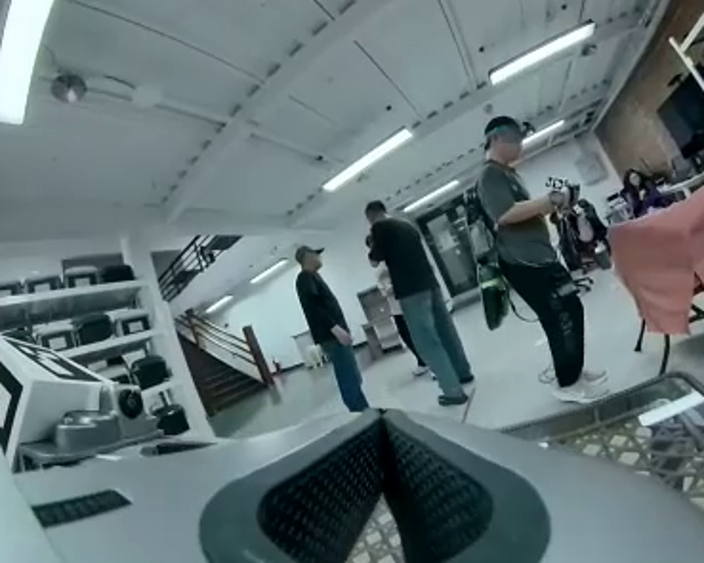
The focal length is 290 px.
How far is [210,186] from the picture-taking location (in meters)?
3.145

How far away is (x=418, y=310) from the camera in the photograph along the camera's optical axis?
2202 mm

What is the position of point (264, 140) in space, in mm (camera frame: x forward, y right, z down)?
(2761, -933, -1454)

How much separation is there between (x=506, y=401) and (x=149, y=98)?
314.1 centimetres

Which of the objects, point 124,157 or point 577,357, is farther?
point 124,157

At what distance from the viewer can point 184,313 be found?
5.767 m

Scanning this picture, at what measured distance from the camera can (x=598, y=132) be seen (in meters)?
4.225

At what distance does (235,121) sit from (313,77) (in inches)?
30.69

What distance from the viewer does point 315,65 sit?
5.968 ft

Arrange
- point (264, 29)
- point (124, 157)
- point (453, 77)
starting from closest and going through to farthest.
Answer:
1. point (264, 29)
2. point (124, 157)
3. point (453, 77)

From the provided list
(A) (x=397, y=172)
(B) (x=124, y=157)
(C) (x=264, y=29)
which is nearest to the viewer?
(C) (x=264, y=29)

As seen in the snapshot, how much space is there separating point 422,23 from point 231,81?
165.1 centimetres

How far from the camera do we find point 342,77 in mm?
2289

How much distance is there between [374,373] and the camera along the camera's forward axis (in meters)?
4.327

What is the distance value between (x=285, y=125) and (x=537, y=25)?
2914mm

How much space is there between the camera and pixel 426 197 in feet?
16.694

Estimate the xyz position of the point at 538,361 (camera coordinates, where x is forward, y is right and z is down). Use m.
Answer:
(2.093, 1.563, 0.695)

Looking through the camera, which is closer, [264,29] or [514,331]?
[264,29]

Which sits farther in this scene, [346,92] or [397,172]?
[397,172]

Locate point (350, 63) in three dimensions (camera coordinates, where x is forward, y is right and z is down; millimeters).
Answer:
(2146, -53, -1900)

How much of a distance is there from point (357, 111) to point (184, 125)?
1748 mm

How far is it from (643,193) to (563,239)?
4.270ft

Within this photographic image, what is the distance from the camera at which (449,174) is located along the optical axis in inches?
194.21
